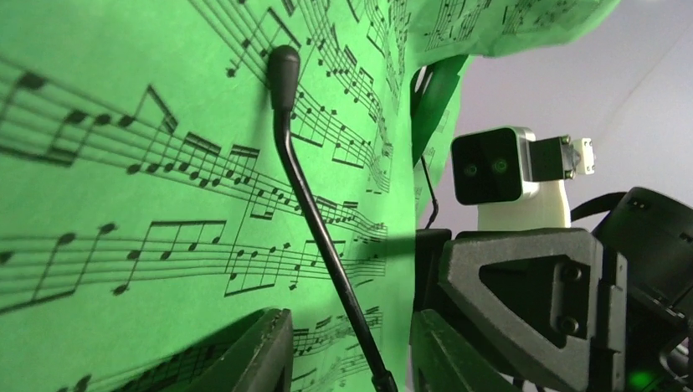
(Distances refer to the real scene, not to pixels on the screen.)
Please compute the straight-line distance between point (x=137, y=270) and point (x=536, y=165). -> 18.8 centimeters.
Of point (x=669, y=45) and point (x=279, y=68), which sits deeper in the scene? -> Point (x=669, y=45).
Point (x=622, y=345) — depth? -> 14.6 centimeters.
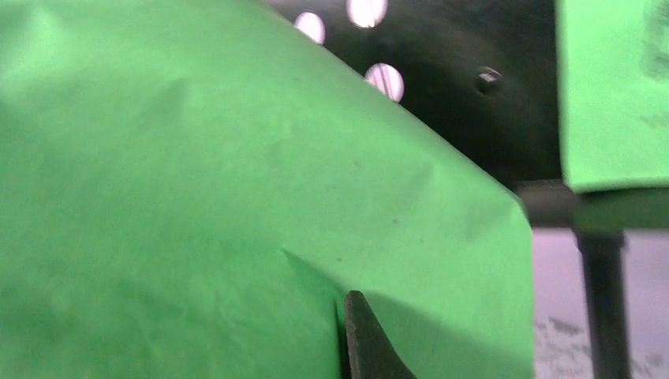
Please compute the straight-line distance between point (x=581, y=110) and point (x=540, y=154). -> 2.4 centimeters.
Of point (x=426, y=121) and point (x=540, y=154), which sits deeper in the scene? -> Point (x=426, y=121).
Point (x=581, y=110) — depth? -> 12.3 centimeters.
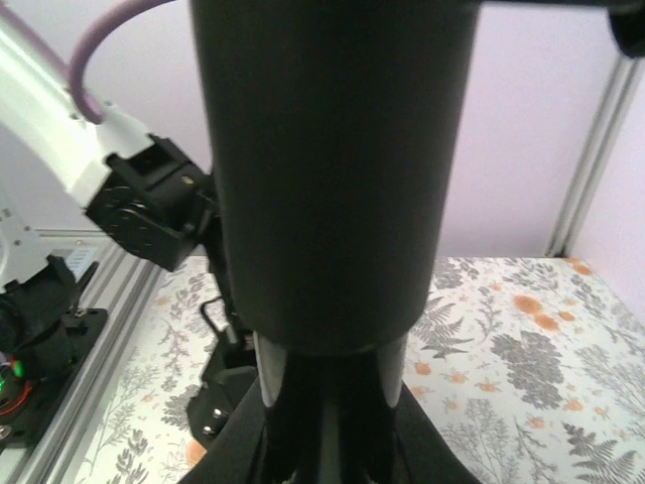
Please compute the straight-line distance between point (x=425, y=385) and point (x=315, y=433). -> 48.5 centimeters.
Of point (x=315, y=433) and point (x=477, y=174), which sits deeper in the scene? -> Point (x=477, y=174).
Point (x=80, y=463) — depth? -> 42.4 centimeters.
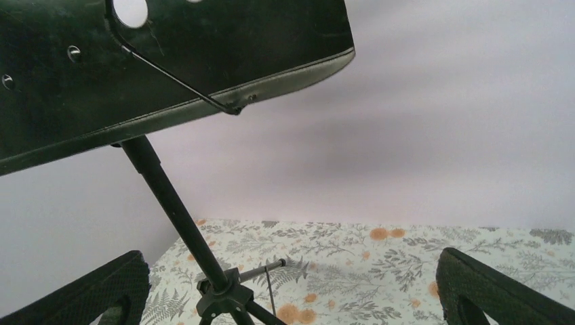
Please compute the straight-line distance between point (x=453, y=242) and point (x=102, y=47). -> 62.7 centimeters.
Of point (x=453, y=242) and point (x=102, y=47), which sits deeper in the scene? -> Point (x=453, y=242).
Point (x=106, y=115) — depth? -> 19.9 centimeters.
